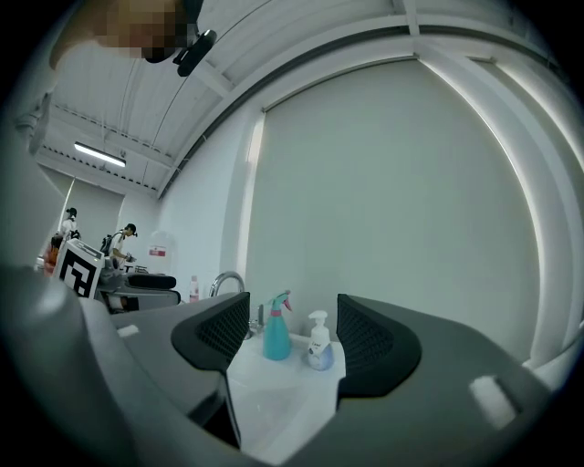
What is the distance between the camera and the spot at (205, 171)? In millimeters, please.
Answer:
1113 millimeters
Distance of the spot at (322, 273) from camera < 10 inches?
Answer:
No
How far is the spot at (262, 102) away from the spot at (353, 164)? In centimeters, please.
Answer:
125 centimeters
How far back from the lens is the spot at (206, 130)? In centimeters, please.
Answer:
148 centimeters
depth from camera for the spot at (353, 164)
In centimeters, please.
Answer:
57 centimeters
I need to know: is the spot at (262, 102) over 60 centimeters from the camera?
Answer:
Yes
